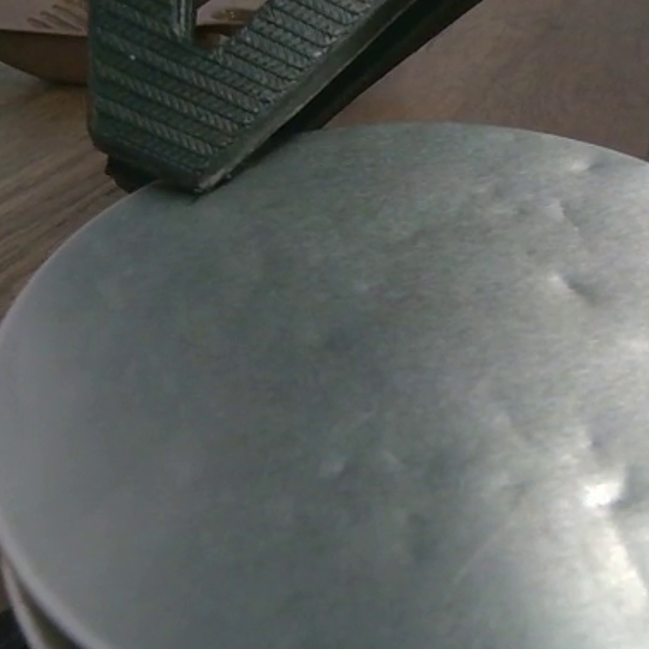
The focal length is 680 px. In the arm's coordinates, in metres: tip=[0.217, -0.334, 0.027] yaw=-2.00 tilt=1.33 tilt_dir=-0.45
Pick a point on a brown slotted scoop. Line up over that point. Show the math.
Brown slotted scoop: pixel (47, 48)
Spot straight below the gripper: (423, 590)
Error right in the picture ≈ -0.151 m
Error up in the picture ≈ 0.232 m
Picture right, in the arm's axes = (cos(yaw), sin(yaw)) = (cos(-2.00), sin(-2.00)) = (-0.416, -0.909)
Picture up, in the arm's axes = (-sin(yaw), cos(yaw)) = (0.909, -0.416)
Move = error right · picture right + error up · picture up = -0.151 · (-0.416, -0.909) + 0.232 · (0.909, -0.416) = (0.274, 0.041) m
Target = tip + move = (0.217, -0.334) + (0.274, 0.041) = (0.491, -0.293) m
Distance to move = √(0.274² + 0.041²) = 0.277 m
Lined up to begin with (within 0.02 m)? 0.277 ≥ 0.02, so no
